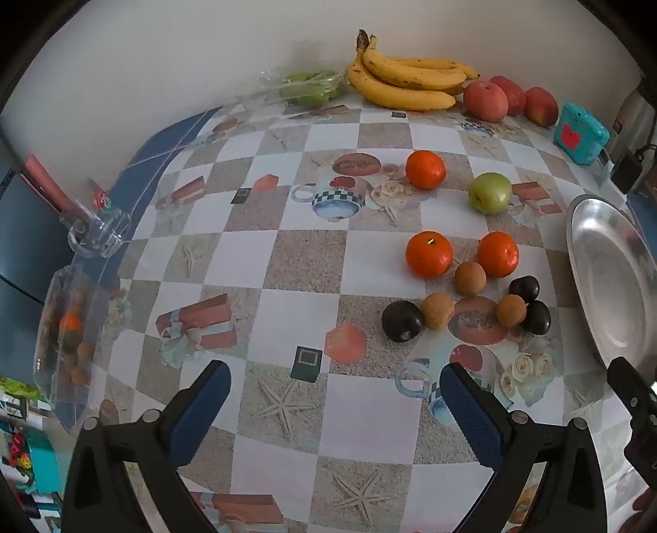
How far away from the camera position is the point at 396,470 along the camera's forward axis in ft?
0.453

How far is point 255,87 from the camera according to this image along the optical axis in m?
0.361

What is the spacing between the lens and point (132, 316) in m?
0.226

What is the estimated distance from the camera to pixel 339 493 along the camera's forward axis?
0.136 meters

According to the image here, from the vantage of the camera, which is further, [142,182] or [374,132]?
[142,182]

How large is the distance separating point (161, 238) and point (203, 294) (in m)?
0.127

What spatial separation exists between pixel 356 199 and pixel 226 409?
22.2cm

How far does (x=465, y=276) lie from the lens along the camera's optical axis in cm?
16.8

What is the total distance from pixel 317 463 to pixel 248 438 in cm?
5.6

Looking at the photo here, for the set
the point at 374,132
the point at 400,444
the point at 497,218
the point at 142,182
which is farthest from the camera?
the point at 142,182

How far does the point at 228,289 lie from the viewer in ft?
0.711

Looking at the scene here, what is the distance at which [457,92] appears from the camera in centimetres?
28.2

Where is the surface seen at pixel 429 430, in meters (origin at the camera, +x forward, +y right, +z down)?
(0.145, 0.067, 0.098)

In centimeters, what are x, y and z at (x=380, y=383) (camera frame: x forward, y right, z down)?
(16.5, 3.3, 6.6)

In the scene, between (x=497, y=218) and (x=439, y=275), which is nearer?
(x=439, y=275)

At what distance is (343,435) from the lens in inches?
6.07

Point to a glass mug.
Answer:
(97, 228)

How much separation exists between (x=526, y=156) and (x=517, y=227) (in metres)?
0.151
